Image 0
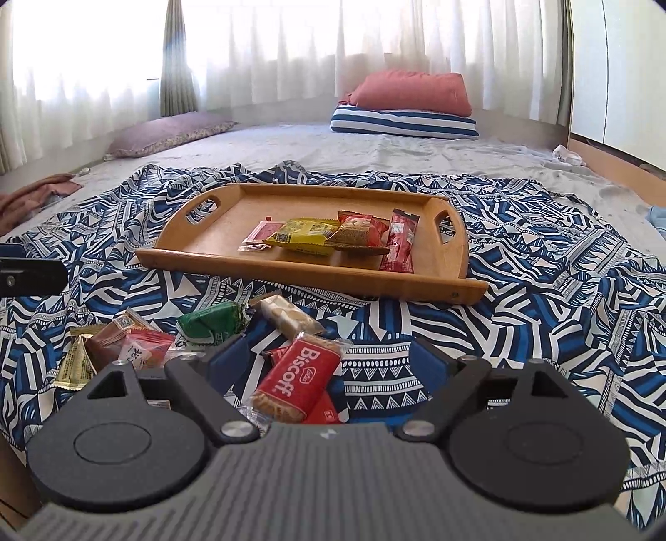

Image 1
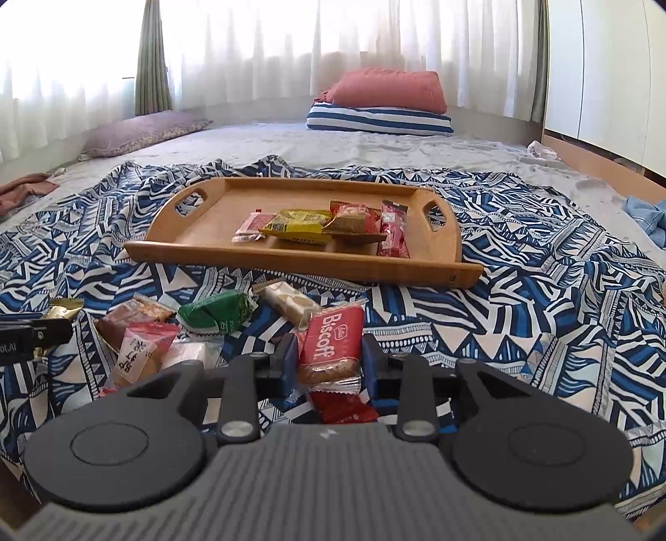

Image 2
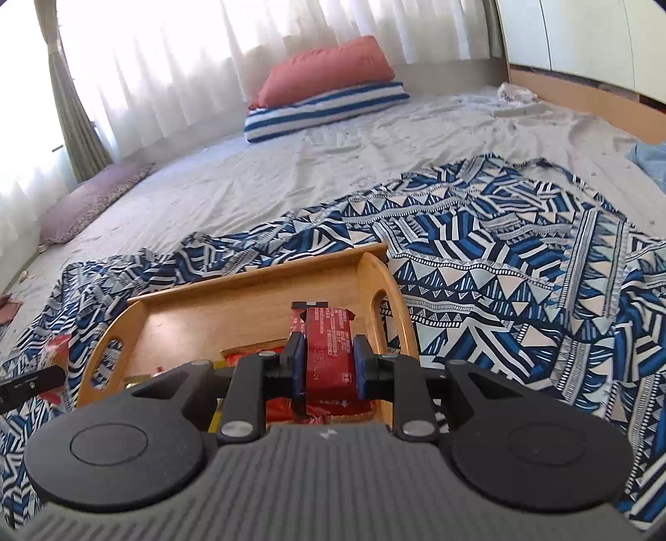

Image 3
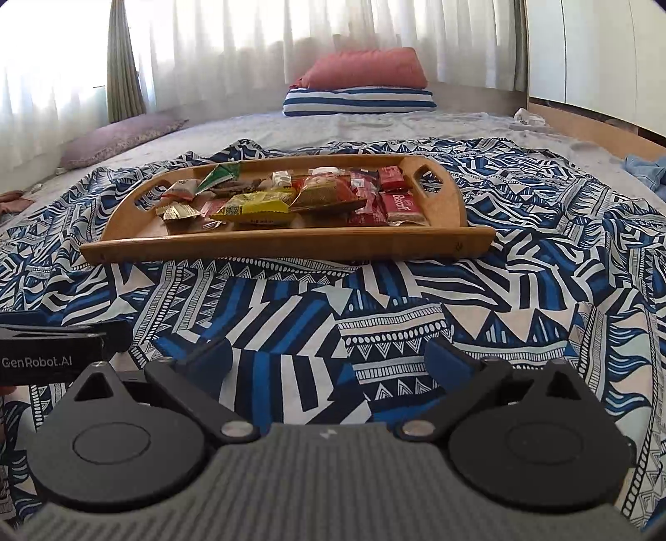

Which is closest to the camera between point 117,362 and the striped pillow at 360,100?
point 117,362
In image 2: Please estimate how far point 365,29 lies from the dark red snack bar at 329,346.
155.2 cm
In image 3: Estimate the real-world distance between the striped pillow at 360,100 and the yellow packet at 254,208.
109.9 cm
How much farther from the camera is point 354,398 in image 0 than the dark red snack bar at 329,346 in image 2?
5.3 cm
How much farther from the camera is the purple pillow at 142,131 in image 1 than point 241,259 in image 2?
76.8 cm
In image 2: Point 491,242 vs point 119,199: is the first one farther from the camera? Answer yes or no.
no
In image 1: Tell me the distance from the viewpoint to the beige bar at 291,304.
23.8 cm
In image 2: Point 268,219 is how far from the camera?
53.3 cm
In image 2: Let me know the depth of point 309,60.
105.4 cm
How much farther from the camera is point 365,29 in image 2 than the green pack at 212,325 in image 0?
93.1 cm
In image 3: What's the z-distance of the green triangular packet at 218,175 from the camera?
34.0 cm
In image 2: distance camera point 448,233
38.3 cm
